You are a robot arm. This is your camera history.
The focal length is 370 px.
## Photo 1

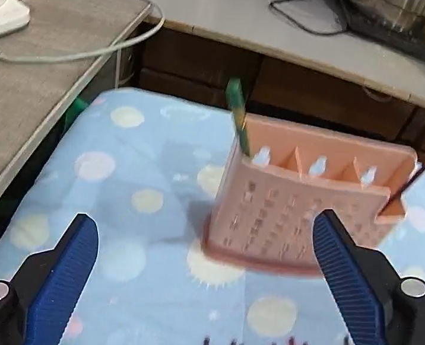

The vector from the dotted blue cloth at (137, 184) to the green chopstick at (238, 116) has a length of 212 mm.
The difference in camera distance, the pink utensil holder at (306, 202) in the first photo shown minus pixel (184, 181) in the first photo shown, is -142 mm.
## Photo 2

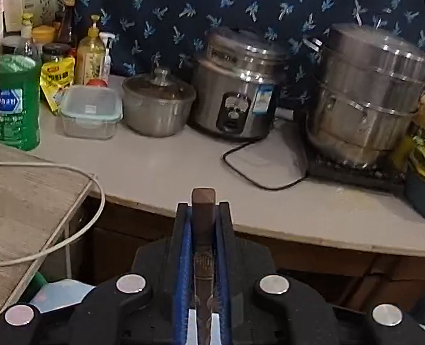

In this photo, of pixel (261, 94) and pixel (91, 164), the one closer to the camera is pixel (91, 164).
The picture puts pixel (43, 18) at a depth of 955 mm.
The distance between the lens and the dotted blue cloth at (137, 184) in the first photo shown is 422 mm.
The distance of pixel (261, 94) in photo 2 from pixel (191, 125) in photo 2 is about 216 mm.
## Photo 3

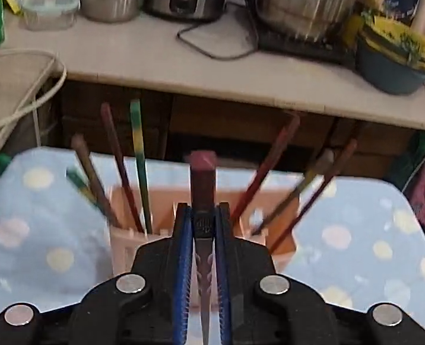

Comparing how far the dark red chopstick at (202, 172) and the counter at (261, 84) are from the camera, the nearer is the dark red chopstick.
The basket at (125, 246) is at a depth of 312 mm.
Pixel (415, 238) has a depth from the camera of 538 mm.
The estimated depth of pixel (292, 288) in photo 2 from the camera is 81 mm.
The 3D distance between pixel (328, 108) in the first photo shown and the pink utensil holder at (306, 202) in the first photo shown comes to 618 mm.
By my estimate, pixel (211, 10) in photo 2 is 1037 mm from the camera.
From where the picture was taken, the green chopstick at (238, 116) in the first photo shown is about 245 mm away.
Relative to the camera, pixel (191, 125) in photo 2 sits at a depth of 989 mm.
